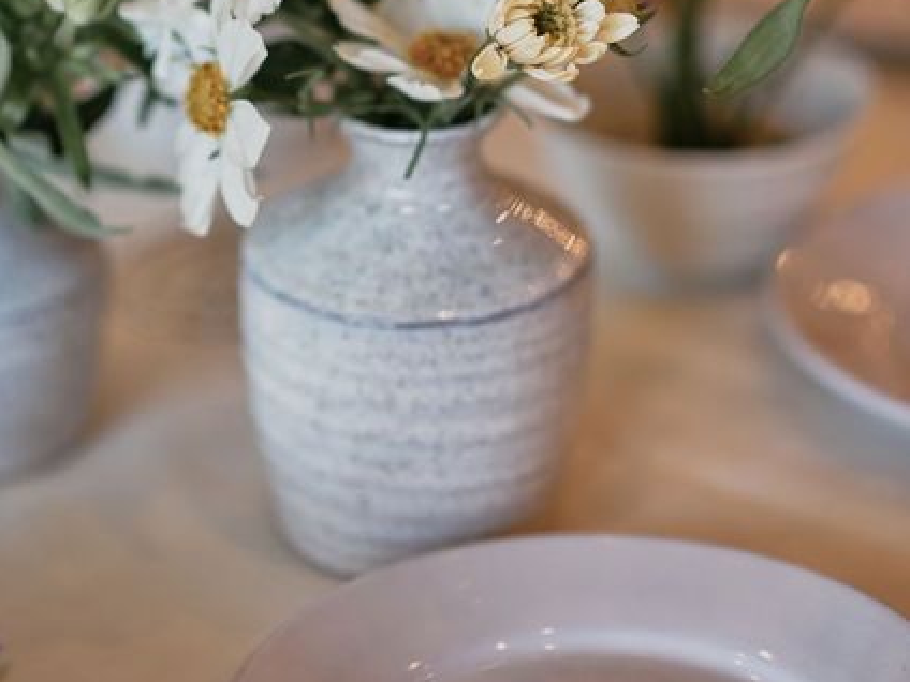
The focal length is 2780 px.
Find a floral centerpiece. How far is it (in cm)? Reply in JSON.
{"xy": [451, 73], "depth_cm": 77.3}
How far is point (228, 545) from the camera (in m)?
0.848
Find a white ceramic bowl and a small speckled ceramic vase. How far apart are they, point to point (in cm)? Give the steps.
White ceramic bowl: pixel (696, 187), depth ≈ 96.4 cm
Small speckled ceramic vase: pixel (413, 350), depth ≈ 77.8 cm
Gap across the image ≈ 10.6 cm
Depth gap = 96.4 - 77.8 = 18.6 cm
Total distance = sqrt(gap across the image^2 + depth gap^2) = sqrt(10.6^2 + 18.6^2) = 21.4 cm
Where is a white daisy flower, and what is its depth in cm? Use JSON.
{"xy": [432, 33], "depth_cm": 78.3}
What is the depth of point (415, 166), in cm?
77.9
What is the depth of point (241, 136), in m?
0.737
